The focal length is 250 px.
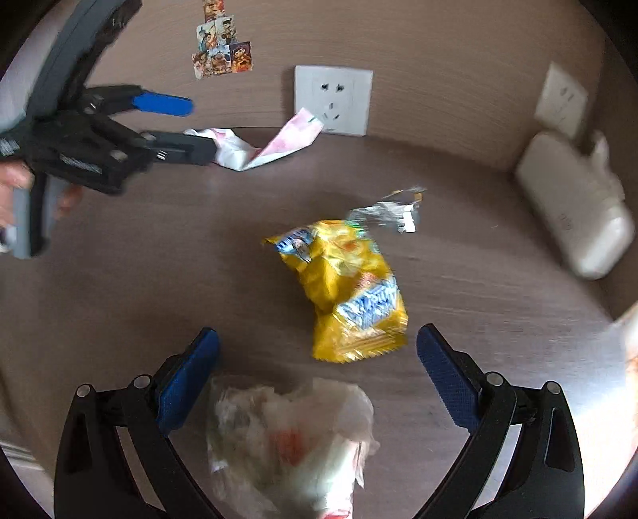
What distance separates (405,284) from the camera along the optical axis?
13.9 cm

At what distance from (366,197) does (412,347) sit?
12.2cm

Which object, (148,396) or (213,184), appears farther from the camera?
(213,184)

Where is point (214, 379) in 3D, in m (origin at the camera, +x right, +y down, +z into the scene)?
(-0.050, 0.056, 0.101)

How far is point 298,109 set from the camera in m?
0.248

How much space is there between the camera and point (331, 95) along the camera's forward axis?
228mm

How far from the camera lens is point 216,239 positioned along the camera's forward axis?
15.6 cm

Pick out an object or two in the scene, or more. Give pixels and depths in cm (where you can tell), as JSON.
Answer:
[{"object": "foil scrap", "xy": [391, 212], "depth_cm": 13.9}, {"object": "tube", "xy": [255, 154], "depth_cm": 22.1}, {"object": "crumpled clear wrapper", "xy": [287, 435]}, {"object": "yellow snack bag", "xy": [347, 288], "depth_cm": 10.8}]

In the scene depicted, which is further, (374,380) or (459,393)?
(374,380)

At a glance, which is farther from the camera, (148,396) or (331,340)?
(331,340)

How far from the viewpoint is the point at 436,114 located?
225mm

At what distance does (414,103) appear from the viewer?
22.2 cm

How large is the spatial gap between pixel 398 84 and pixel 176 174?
260mm

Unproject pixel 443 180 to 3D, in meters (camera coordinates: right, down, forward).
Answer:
(0.128, -0.083, 0.216)

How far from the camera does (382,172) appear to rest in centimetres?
21.5

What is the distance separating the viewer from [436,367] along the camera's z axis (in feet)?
0.285

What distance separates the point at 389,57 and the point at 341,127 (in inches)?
4.20

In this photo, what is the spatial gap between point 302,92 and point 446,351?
279mm
